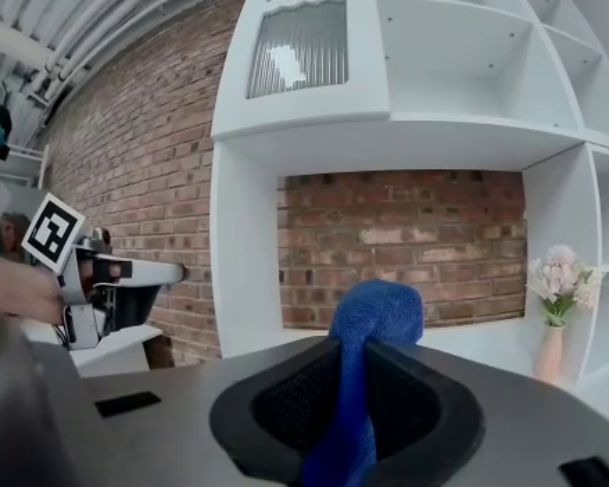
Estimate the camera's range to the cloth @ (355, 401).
~9.4cm.
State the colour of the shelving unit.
The shelving unit is white.
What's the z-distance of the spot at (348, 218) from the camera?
~59.7cm.
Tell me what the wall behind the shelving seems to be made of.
The wall seems to be made of brick.
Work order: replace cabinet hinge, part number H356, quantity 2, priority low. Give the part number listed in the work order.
The part number is H356.
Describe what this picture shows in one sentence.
A gripper holds a blue cloth in front of a white shelving unit against a brick wall, with a vase of pink flowers on the right and another gripper-like device on the left.
